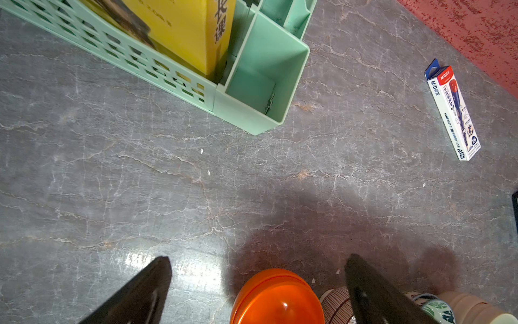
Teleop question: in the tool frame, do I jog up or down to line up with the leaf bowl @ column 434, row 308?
Down
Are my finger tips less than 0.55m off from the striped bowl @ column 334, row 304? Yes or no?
Yes
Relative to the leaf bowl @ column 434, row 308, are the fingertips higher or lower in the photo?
Higher
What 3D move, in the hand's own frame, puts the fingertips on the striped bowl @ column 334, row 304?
0.104m right / 0.184m down / 0.074m forward
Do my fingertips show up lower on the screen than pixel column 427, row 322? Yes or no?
No
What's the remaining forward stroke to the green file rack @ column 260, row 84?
0.219m
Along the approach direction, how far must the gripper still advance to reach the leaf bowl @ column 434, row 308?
0.103m
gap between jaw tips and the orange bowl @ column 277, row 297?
0.150m
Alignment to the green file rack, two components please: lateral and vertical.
0.005m right / 0.062m up
